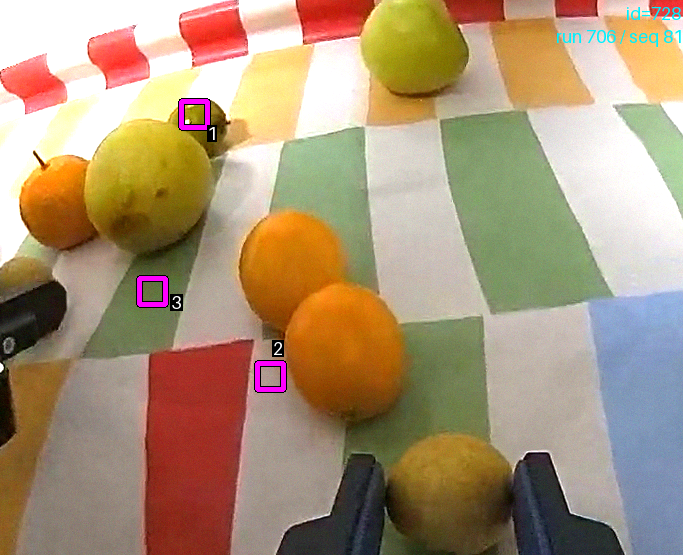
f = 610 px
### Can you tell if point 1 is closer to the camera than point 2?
no

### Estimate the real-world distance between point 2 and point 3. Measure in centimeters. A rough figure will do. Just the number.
7

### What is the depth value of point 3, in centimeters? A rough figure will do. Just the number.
22

